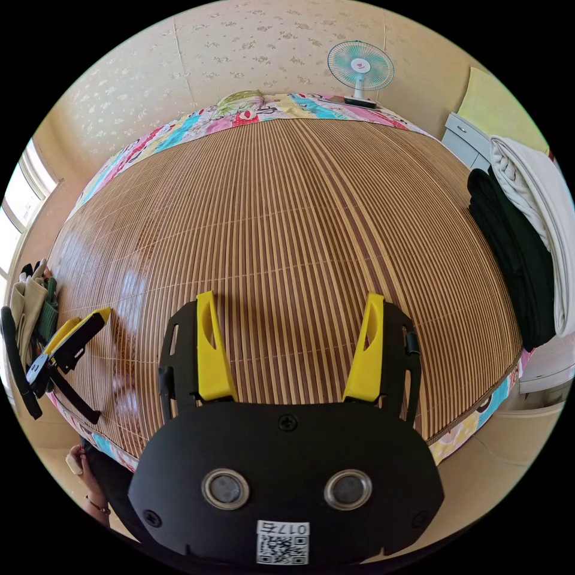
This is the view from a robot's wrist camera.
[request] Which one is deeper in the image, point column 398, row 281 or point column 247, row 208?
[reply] point column 247, row 208
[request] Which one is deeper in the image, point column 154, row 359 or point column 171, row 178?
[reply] point column 171, row 178
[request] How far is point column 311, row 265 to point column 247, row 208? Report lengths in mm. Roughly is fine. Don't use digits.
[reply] one hundred forty-eight millimetres
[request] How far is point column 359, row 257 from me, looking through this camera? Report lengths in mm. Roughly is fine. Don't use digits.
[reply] two hundred six millimetres
